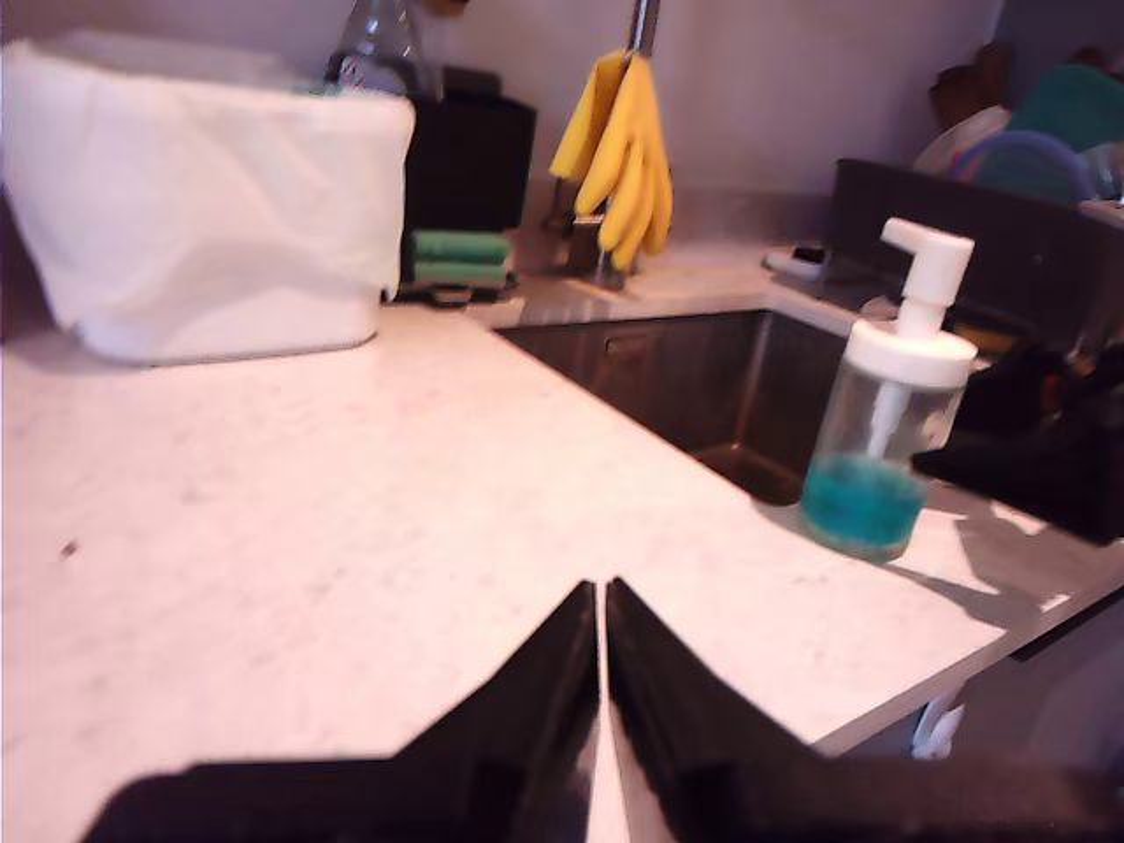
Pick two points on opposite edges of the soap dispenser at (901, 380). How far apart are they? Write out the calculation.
Physical size: about 16.8 cm
Opposite edges: (846, 551), (949, 234)
Size in pixels = sqrt((949 - 846)^2 + (551 - 234)^2) = 333 px
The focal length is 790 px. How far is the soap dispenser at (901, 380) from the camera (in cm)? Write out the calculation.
Distance = focal length * physical size / size in pixels = 790 * 16.8 / 333 = 39.9 cm
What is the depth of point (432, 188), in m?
0.712
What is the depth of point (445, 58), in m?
0.753
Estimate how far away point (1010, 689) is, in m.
0.454
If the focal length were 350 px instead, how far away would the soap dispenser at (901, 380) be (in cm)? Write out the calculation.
Distance = focal length * physical size / size in pixels = 350 * 16.8 / 333 = 17.7 cm
